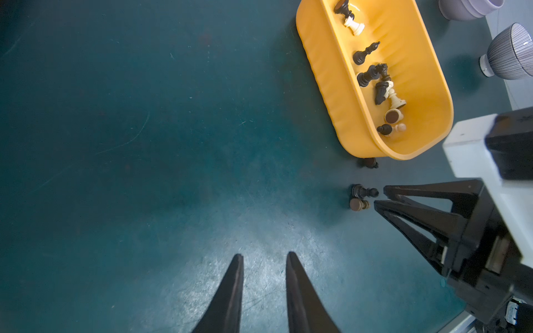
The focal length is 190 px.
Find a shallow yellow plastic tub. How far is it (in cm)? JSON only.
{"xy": [393, 22], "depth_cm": 27.7}
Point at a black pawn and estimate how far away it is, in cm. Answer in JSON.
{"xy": [359, 56], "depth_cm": 27.9}
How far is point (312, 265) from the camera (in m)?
0.220
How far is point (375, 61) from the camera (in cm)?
29.8
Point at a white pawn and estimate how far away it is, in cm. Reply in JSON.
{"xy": [356, 27], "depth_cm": 28.6}
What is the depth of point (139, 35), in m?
0.187
